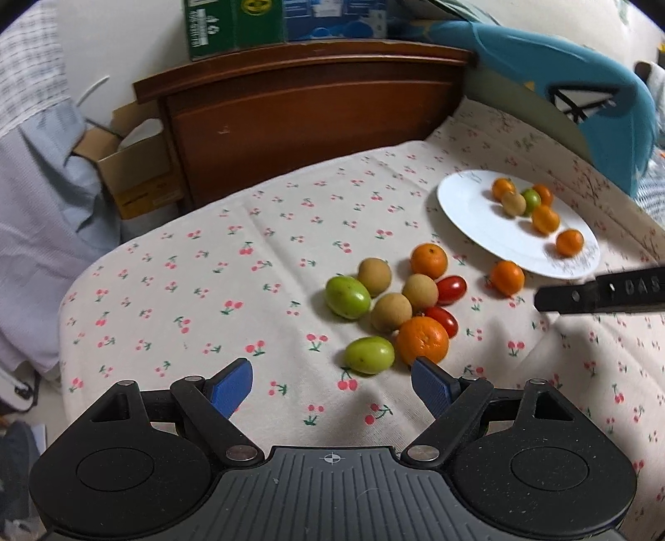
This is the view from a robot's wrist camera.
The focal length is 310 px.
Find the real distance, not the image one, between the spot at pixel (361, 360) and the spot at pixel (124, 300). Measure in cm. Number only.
21.9
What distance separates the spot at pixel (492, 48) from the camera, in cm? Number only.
32.1
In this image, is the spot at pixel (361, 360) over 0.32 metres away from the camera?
No
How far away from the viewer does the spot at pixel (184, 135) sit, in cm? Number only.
31.9
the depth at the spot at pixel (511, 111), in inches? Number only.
13.9
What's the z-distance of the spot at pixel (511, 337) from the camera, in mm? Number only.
209
